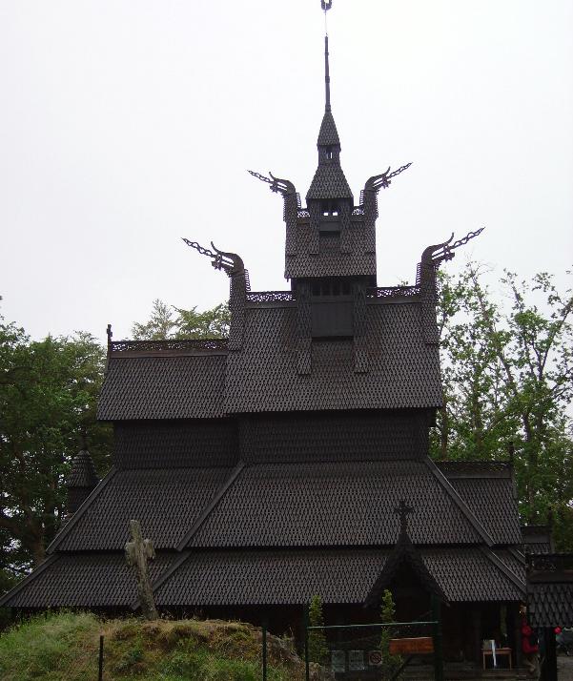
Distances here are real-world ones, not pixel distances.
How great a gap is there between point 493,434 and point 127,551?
845 inches

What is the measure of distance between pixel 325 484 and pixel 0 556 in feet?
54.5

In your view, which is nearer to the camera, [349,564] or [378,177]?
[349,564]

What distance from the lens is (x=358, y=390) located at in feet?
89.4

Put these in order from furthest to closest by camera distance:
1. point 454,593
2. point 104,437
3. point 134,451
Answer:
point 104,437
point 134,451
point 454,593

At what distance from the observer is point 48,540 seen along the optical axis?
3712 centimetres

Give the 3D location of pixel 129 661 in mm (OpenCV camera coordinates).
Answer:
(-2729, 5566, 15758)

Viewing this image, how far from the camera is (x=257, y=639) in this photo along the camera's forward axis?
1656 cm

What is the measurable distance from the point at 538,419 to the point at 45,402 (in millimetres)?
20474

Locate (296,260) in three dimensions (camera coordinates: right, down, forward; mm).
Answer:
(309, -2580, 29438)

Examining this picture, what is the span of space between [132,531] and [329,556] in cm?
715

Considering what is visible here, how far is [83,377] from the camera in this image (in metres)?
42.8

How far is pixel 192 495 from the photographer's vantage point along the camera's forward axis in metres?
26.6

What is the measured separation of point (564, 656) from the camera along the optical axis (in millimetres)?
31016

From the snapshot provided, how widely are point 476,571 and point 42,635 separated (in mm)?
11671

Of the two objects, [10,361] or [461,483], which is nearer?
[461,483]

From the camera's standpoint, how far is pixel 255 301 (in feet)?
99.2

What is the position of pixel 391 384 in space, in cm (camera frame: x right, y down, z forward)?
(316, 134, 2736)

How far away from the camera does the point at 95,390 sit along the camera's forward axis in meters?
42.4

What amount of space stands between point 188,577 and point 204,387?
6.62m

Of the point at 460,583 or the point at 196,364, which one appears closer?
the point at 460,583

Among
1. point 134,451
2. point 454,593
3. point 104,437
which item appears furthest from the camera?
point 104,437

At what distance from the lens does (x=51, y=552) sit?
25.4m
